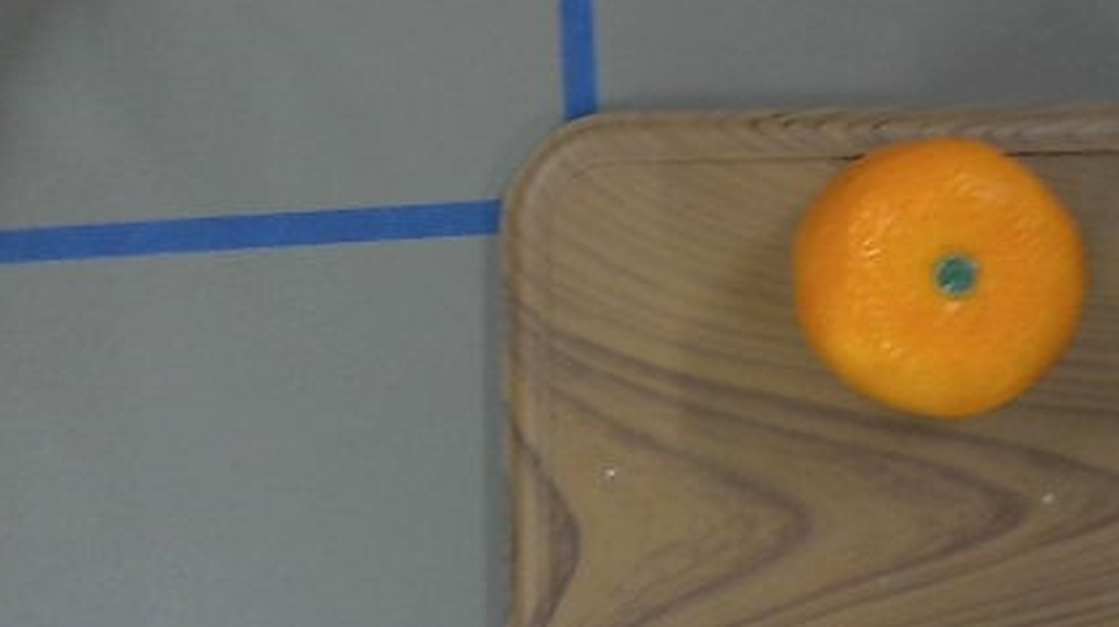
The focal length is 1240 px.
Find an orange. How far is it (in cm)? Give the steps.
Location: (936, 256)
Edge pixels: (836, 176), (1037, 377)
Size in the image = √((1037 − 836)² + (377 − 176)²) = 284 px
True size ≈ 6.8 cm
Distance = focal length × true size / size in the image = 1240 × 6.8 / 284 = 29.7 cm
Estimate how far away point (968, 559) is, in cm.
34.1
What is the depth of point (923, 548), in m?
0.342
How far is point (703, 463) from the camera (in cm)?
34.5
